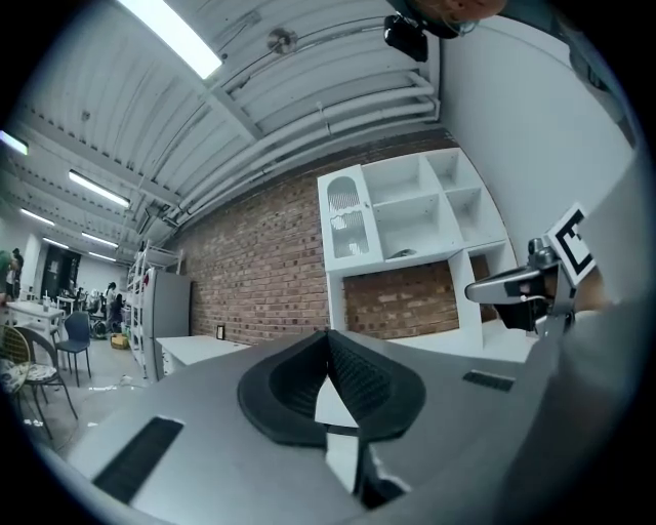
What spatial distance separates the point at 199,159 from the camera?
148.7 centimetres

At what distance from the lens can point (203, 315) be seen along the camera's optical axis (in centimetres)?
158.3

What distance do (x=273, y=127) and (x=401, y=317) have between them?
2.196 meters

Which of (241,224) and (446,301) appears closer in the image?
(446,301)

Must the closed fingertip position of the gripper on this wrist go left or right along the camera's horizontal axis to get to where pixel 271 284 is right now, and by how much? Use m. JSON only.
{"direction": "left", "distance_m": 0.506}

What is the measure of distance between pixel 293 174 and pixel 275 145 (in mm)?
473

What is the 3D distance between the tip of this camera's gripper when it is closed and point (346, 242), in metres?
0.726

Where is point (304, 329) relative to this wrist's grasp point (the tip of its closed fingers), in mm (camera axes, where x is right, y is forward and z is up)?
(-179, 1000, -484)

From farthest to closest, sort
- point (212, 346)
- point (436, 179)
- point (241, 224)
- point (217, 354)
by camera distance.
point (241, 224) > point (212, 346) > point (217, 354) > point (436, 179)

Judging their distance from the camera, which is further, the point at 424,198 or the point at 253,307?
the point at 253,307

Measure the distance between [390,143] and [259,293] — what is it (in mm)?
1920

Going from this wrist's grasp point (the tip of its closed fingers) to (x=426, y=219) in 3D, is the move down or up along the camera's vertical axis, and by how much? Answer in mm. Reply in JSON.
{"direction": "up", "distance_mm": 318}

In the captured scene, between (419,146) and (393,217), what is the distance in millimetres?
932

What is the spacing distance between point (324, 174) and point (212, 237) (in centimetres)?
171.3

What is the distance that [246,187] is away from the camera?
181.2 cm

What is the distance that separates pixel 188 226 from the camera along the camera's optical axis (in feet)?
7.708

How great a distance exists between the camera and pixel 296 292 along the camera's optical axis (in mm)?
1207

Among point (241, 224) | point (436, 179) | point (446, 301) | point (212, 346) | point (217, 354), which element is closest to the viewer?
point (436, 179)

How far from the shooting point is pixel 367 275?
41.10 inches

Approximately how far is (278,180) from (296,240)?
2.806ft

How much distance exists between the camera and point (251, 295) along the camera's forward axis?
1.363 m

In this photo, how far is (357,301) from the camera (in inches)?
40.37

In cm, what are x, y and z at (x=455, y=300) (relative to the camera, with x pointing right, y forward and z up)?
(81.7, 80.5, -26.8)

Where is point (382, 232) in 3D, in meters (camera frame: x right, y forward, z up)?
(0.378, 1.014, 0.184)

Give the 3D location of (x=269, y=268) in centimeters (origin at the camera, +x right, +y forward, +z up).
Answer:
(-53.3, 136.2, -8.3)

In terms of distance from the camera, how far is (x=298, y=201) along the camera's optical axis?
1.432 metres
